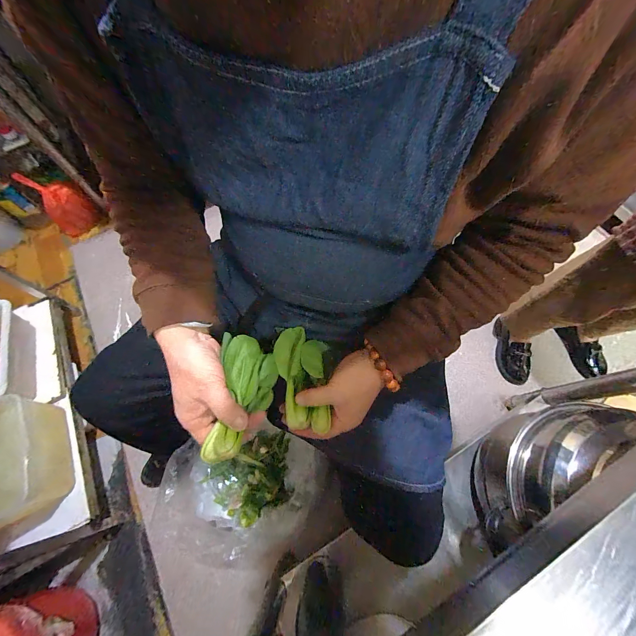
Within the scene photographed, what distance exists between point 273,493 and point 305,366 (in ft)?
1.686

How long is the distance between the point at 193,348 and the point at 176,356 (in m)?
0.020

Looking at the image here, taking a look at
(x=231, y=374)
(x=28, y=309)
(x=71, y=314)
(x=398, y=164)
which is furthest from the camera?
(x=71, y=314)

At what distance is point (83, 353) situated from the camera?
1093 mm

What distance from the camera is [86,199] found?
52.26 inches

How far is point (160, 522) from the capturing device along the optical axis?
67.7 centimetres

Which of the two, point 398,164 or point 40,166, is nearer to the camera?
point 398,164

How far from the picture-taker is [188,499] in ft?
2.402

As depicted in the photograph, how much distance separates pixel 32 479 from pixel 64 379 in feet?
0.946

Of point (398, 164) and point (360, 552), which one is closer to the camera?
point (398, 164)

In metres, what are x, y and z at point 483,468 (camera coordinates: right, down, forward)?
(0.381, 0.346, 0.649)

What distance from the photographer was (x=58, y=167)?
4.046 ft

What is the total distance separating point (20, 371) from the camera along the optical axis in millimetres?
837

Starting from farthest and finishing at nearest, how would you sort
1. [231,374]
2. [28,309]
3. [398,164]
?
1. [28,309]
2. [231,374]
3. [398,164]

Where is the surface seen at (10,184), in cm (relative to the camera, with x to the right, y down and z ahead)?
(-133.8, -58.2, 128.0)

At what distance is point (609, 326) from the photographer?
2.852ft

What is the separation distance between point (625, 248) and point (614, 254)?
25mm

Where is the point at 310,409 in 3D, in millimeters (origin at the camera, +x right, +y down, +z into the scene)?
(-10, 124, 390)

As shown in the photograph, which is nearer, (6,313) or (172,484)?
(172,484)

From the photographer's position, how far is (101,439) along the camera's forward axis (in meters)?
0.915

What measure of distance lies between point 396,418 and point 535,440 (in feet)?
1.129

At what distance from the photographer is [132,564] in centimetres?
82.4

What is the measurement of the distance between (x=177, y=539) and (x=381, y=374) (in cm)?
70.6
